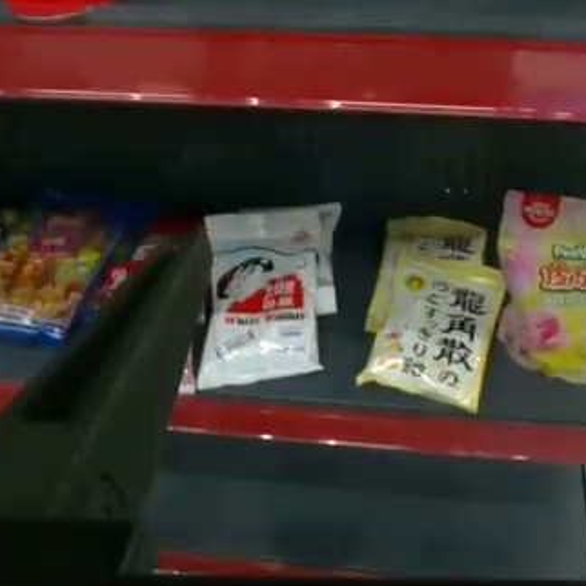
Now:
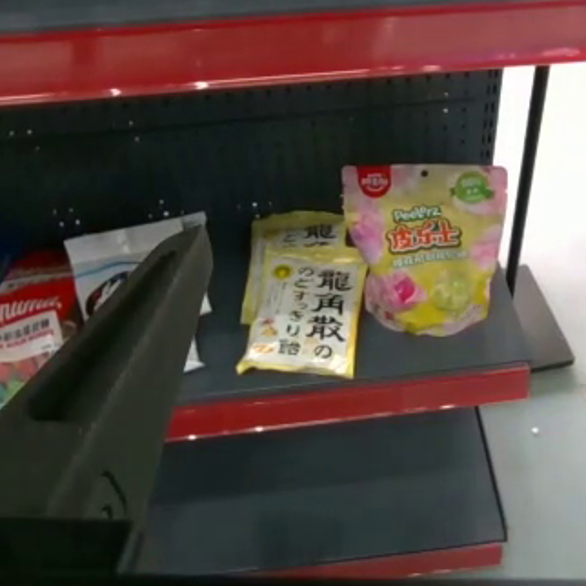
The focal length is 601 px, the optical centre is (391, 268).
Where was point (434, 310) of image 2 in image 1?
[575, 355]
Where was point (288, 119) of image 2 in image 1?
[445, 122]
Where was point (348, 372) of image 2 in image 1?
[472, 405]
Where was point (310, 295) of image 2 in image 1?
[441, 314]
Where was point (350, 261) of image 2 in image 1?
[486, 282]
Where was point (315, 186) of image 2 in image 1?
[458, 194]
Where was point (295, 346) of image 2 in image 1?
[420, 367]
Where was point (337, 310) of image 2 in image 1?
[468, 335]
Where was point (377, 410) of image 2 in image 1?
[495, 450]
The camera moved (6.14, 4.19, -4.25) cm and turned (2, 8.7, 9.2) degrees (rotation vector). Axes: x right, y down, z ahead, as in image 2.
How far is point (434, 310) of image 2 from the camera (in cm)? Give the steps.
In image 1: (575, 355)
Lens distortion: small
With the camera's turn undone = (575, 355) rotated by (-2, -8.7, -9.2) degrees = (493, 351)
Disparity in x = 493 - 434 = 59 px
Pixels from centre = 493 - 391 = 102 px
Depth = (focal length × move right - pixels from centre × move ahead) / disparity = (601 × 6.14 - 102 × (-4.25)) / 59 = (3690.14 - (-433.5)) / 59 = 4123.64 / 59 = 69.9 cm
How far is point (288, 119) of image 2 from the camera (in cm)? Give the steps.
In image 1: (445, 122)
Lens distortion: small
With the camera's turn undone = (445, 122) rotated by (-2, -8.7, -9.2) degrees = (332, 144)
Disparity in x = 332 - 288 = 44 px
Pixels from centre = 332 - 391 = -59 px
Depth = (focal length × move right - pixels from centre × move ahead) / disparity = (601 × 6.14 - (-59) × (-4.25)) / 44 = (3690.14 - 250.75) / 44 = 3439.39 / 44 = 78.2 cm
